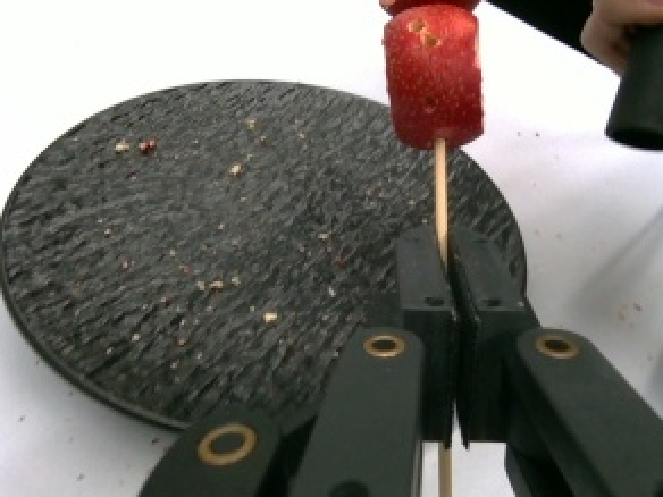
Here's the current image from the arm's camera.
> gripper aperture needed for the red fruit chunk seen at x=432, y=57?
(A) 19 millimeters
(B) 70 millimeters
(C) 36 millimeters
A
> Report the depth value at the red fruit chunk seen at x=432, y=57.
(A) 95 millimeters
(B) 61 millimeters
A
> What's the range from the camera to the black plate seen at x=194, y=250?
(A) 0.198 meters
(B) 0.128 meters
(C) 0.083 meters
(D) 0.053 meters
A
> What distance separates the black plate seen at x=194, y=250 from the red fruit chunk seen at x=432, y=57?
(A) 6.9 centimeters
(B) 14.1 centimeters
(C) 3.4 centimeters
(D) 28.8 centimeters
B
